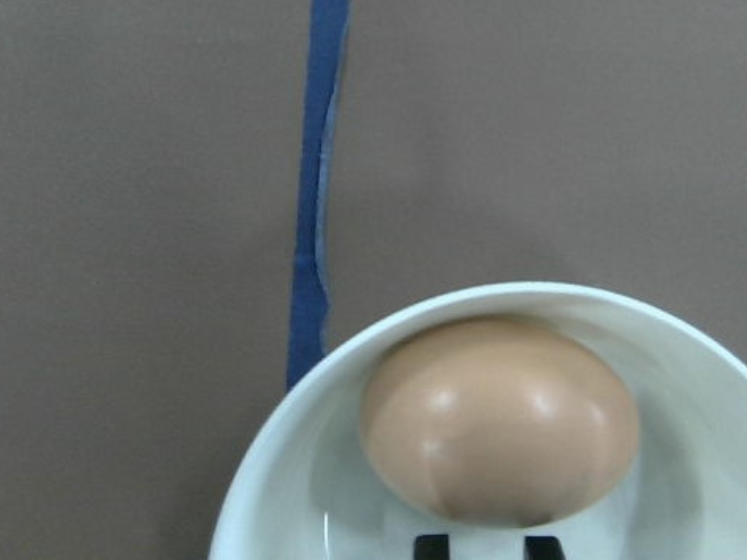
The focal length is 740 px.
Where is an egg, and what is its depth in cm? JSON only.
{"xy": [496, 424], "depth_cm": 14.2}
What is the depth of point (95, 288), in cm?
18.6
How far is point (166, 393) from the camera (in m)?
0.185
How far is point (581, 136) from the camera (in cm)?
19.3
